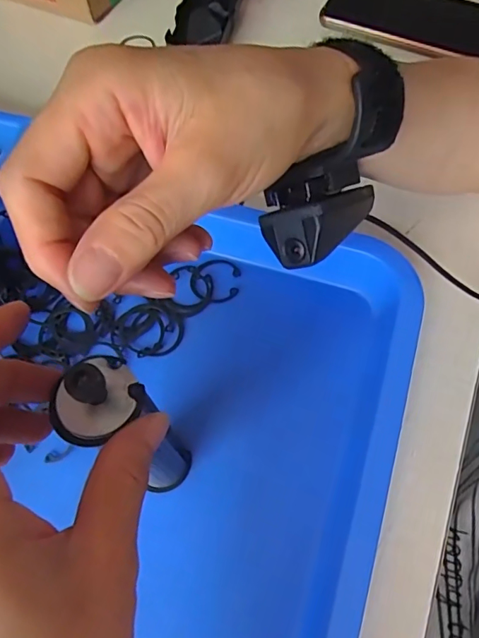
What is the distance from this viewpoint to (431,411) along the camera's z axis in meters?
0.296

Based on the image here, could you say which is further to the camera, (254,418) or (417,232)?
(417,232)

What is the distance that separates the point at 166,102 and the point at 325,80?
0.065 meters

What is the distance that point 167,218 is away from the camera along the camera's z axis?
0.150m

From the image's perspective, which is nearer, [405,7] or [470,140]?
[470,140]

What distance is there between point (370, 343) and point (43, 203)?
0.229 meters

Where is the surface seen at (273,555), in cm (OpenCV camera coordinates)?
(2.0, 13.8, 28.3)

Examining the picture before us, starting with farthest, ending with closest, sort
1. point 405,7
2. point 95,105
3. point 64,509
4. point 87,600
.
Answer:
point 405,7
point 64,509
point 95,105
point 87,600

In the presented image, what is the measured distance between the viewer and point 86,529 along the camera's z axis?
137mm

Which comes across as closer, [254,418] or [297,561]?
[297,561]

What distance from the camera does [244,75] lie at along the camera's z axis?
0.155 m

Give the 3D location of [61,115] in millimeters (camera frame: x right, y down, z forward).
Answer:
(-53, -61, 144)

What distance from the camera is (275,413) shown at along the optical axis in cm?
31.7

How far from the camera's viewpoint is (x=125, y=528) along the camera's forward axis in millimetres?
142

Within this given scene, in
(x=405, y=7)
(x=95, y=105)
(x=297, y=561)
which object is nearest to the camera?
(x=95, y=105)

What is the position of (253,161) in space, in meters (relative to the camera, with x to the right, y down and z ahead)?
(0.005, -0.052, 0.159)

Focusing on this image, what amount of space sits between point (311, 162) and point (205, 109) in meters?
0.075

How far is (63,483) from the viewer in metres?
0.198

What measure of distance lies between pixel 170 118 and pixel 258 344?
0.195 m

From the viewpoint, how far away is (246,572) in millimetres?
278

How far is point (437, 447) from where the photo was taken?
290mm

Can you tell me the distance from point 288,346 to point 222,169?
19.0 cm

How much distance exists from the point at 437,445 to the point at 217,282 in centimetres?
17.7
